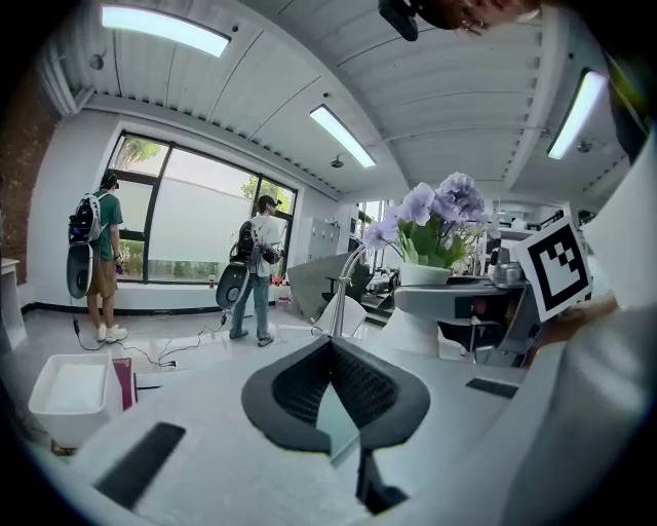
Query: Check whether the camera can see a flower.
Result: Yes
